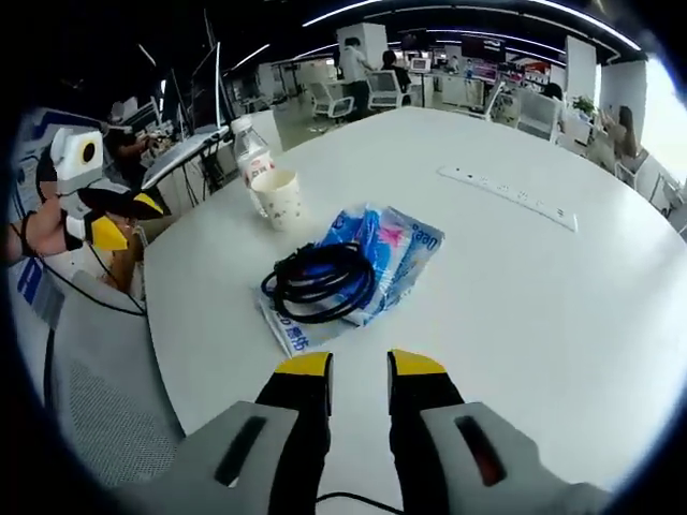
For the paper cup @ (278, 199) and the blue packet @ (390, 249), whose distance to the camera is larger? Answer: the paper cup
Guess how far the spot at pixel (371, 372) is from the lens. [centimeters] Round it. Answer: approx. 18 cm
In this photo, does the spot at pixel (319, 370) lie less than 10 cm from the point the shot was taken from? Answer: yes
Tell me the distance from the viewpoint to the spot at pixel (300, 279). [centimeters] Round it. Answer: approx. 24 cm
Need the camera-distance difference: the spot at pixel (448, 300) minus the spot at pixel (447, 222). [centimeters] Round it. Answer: approx. -8 cm
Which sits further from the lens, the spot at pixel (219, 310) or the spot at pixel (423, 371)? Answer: the spot at pixel (219, 310)
